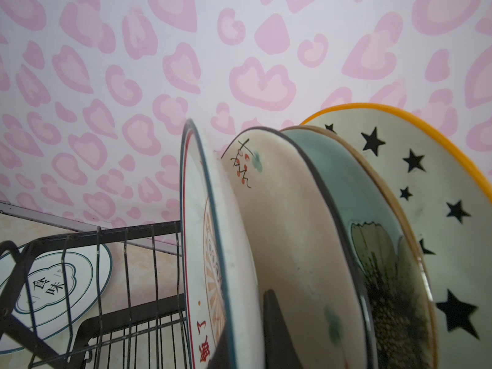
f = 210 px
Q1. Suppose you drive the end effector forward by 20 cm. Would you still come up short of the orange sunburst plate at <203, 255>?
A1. No

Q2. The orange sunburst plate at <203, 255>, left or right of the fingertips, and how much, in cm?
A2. From here, 4.3 cm left.

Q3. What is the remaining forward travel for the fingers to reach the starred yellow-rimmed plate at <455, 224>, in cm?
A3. 2.6 cm or so.

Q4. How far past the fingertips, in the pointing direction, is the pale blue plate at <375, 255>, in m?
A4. The pale blue plate at <375, 255> is 0.008 m ahead.

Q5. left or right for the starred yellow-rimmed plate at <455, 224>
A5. Hmm, right.

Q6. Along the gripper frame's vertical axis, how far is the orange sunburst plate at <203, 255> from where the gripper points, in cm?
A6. For the arm to point straight at the orange sunburst plate at <203, 255>, its up/down shift in the gripper's frame is 4.8 cm down.

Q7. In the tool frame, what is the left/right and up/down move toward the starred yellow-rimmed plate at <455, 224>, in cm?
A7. To center the starred yellow-rimmed plate at <455, 224> on the tool axis, the gripper moves 10.8 cm right and 2.2 cm up.

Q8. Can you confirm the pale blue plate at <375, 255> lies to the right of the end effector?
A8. Yes

